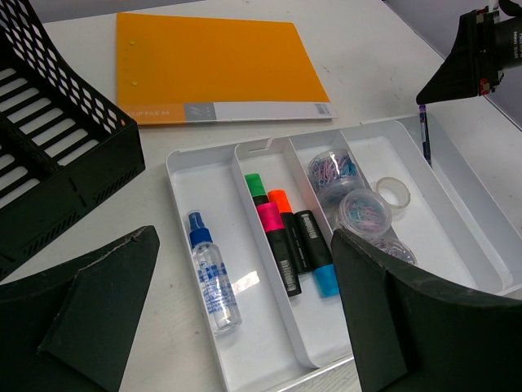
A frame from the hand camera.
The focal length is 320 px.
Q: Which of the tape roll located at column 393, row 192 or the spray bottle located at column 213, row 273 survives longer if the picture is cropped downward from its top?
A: the spray bottle
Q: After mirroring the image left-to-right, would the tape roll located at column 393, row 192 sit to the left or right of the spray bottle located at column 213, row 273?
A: left
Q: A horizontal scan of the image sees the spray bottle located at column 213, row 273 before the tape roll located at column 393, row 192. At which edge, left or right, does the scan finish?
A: right
